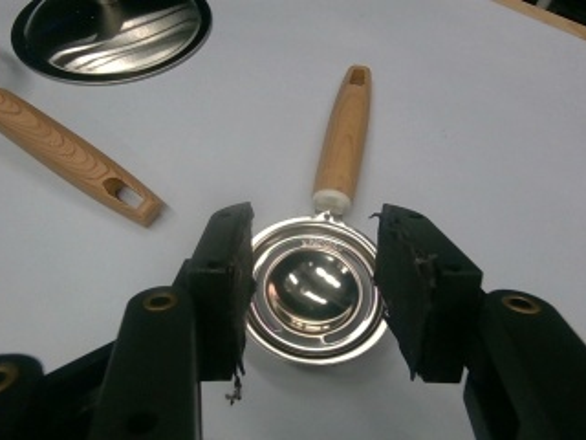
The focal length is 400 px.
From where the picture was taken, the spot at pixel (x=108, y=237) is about 0.202 meters away.
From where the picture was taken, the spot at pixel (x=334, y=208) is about 0.207 meters away.
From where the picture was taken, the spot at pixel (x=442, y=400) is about 0.171 meters away.
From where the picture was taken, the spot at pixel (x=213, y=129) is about 0.248 meters away.
